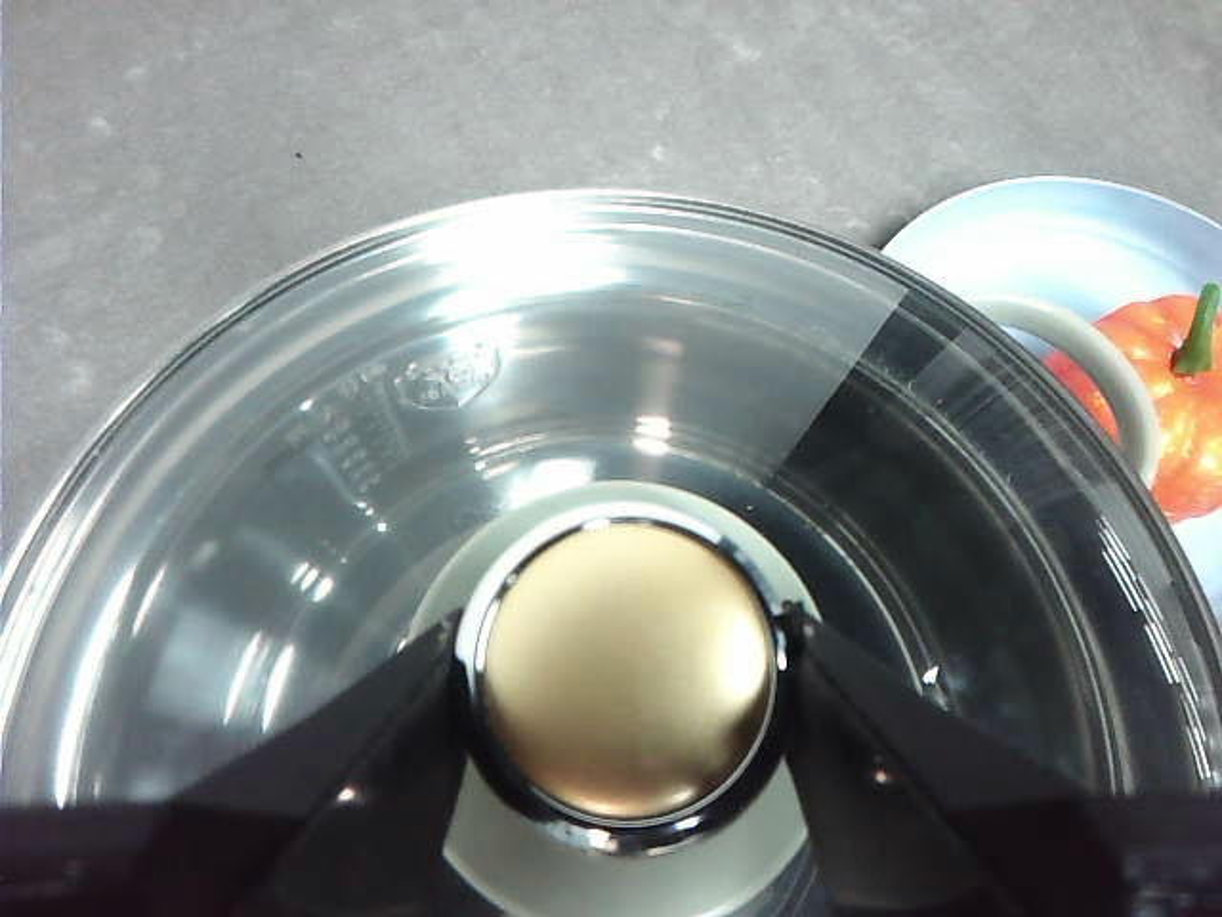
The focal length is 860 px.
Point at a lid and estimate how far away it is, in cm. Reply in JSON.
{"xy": [354, 453], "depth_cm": 21.8}
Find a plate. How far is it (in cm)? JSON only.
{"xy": [1093, 247], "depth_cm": 37.9}
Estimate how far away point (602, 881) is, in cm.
11.7
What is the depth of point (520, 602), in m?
0.114
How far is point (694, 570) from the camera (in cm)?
11.4
